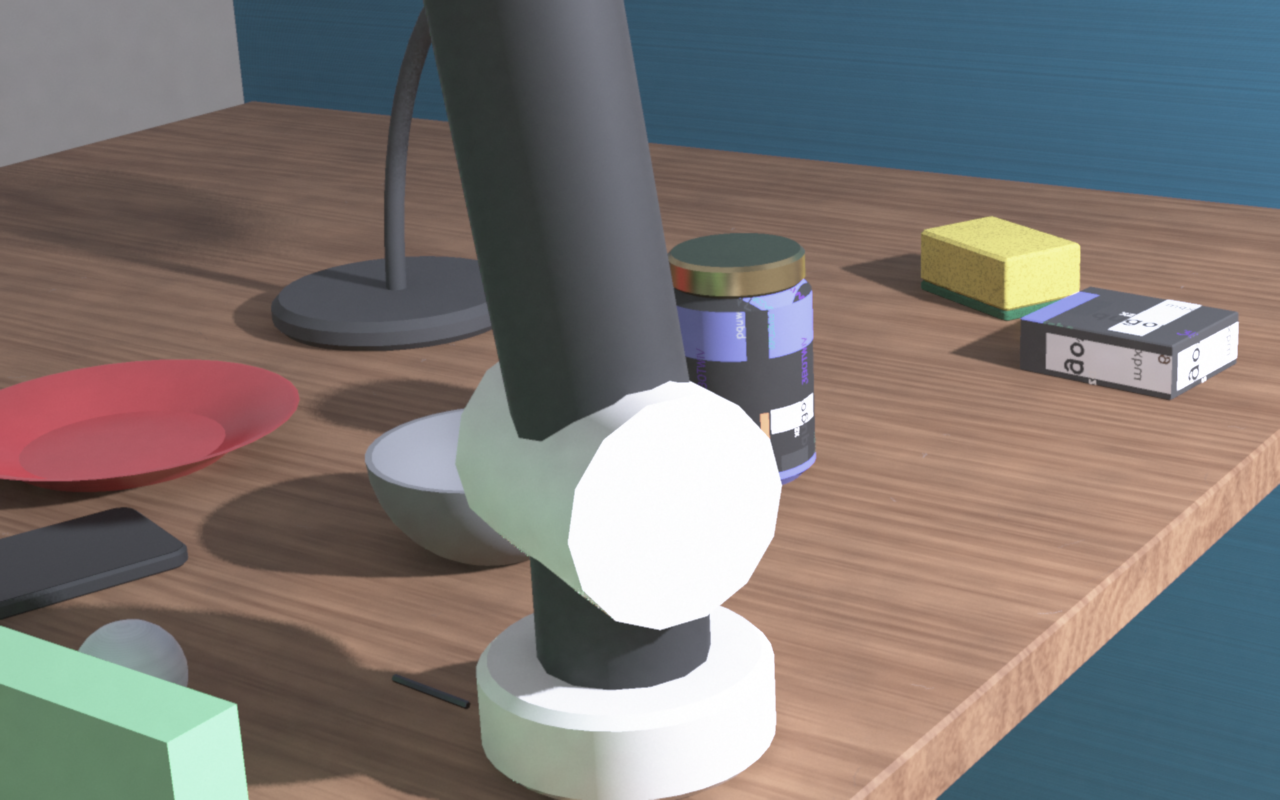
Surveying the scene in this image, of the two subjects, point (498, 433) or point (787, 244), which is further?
point (787, 244)

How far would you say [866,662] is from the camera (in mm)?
828

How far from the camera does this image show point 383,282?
131.3 centimetres

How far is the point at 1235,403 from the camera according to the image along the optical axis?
108.5 centimetres

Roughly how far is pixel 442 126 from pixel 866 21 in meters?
0.428

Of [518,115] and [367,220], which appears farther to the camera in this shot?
[367,220]

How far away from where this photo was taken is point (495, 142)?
0.671 m

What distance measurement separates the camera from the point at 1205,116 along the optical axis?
1455 mm

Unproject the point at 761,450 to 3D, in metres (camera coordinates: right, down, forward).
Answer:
(0.041, 0.017, 0.720)

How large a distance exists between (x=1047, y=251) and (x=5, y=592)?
626 millimetres

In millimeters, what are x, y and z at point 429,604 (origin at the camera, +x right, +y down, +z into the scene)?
(-89, 87, 900)

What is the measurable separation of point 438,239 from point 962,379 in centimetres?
47.0

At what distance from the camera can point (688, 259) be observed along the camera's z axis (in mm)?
983

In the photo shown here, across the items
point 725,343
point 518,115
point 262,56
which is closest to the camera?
point 518,115

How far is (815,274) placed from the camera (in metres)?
1.347

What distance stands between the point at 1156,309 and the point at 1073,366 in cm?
5.9

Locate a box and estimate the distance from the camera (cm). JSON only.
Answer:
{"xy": [1129, 342], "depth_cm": 109.9}

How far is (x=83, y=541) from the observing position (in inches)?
37.93
